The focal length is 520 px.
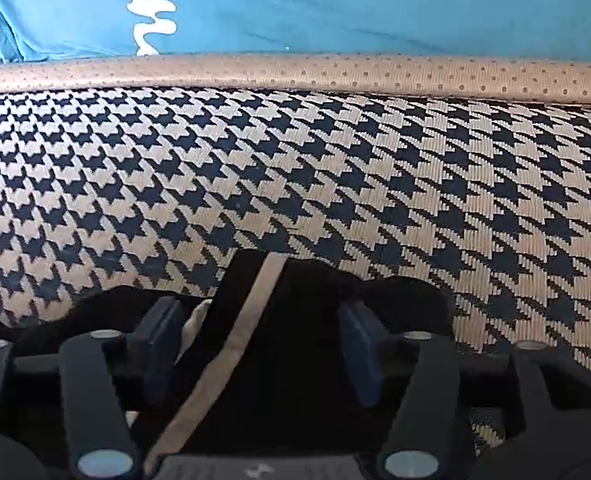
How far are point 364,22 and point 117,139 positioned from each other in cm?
17.8

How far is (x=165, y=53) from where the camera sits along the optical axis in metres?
0.371

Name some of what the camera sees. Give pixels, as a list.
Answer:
- garment (322,356)

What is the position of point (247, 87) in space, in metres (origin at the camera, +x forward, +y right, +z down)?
(0.333, -0.031, -0.100)

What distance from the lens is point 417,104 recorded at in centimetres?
30.1

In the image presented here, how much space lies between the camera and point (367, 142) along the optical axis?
27.5 cm

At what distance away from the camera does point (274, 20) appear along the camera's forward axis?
33.5 centimetres

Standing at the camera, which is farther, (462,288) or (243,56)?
(243,56)

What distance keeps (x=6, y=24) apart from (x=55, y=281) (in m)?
0.294

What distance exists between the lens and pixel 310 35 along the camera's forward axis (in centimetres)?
33.4

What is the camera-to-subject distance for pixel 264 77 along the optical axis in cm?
32.7

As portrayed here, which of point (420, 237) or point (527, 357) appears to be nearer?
point (527, 357)

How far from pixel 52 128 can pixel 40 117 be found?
0.089 feet

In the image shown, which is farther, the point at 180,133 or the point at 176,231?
the point at 180,133

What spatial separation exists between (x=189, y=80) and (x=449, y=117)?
17.5cm

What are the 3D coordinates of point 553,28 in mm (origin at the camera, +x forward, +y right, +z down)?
(287, 170, -131)

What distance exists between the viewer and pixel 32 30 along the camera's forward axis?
1.245 ft

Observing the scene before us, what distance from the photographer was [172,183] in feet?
0.889
